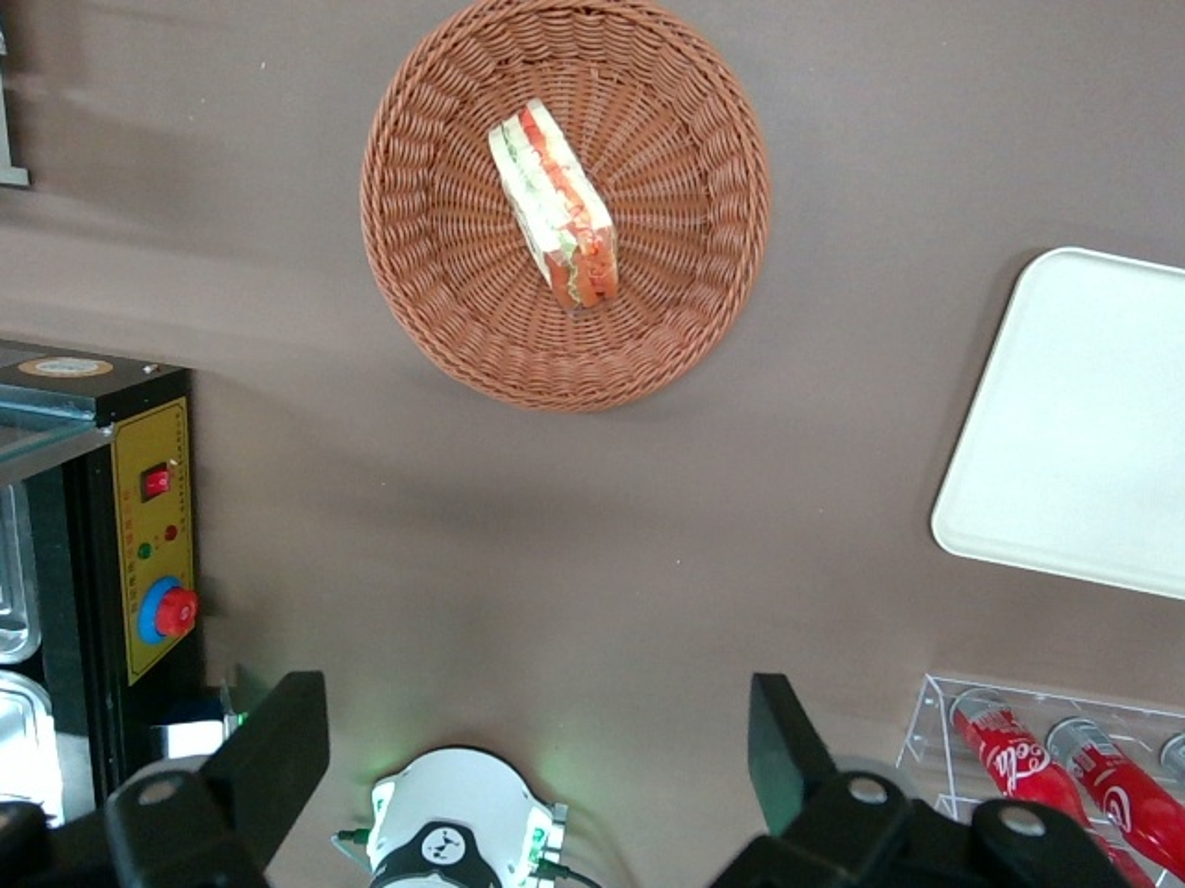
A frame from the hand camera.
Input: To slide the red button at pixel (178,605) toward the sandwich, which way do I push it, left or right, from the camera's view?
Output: Right.
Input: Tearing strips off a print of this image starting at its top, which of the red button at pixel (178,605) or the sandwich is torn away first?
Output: The sandwich.
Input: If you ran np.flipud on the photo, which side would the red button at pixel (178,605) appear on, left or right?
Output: Left.
